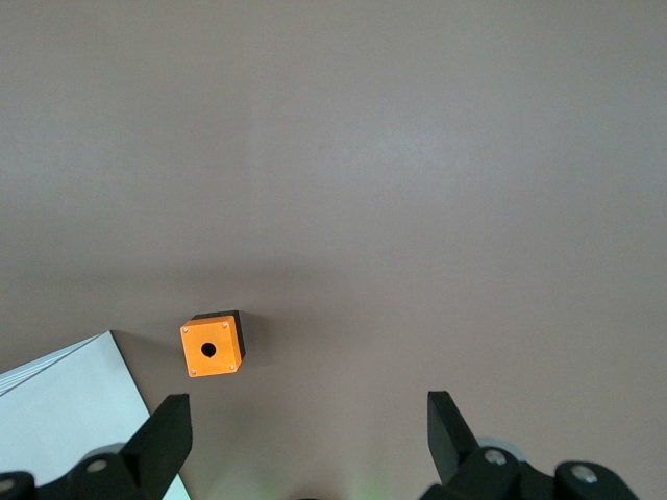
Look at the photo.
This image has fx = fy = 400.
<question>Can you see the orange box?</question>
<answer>yes</answer>
